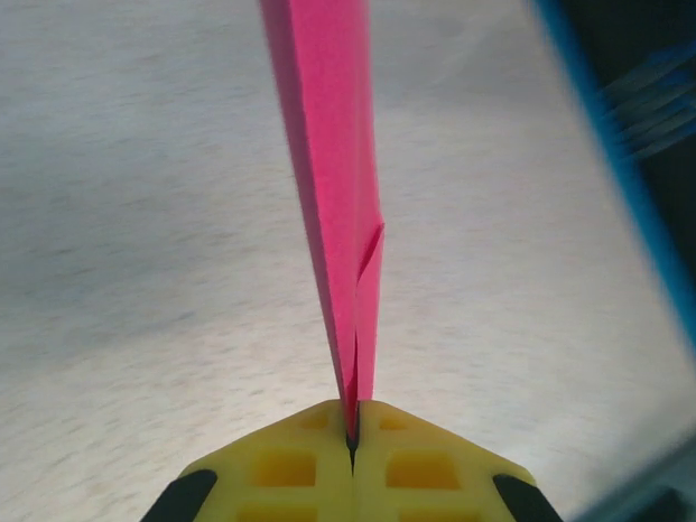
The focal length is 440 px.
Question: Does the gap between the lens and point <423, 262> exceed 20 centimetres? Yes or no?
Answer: Yes.

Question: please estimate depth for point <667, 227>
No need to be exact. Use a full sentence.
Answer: Point <667, 227> has a depth from the camera of 62 centimetres.

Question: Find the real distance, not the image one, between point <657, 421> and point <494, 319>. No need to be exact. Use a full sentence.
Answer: The distance of point <657, 421> from point <494, 319> is about 24 centimetres.

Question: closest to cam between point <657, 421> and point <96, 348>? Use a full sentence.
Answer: When point <657, 421> and point <96, 348> are compared by distance to the camera, the closer is point <96, 348>.

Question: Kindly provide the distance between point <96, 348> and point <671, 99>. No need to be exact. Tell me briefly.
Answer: Straight-line distance, point <96, 348> to point <671, 99>: 74 centimetres.

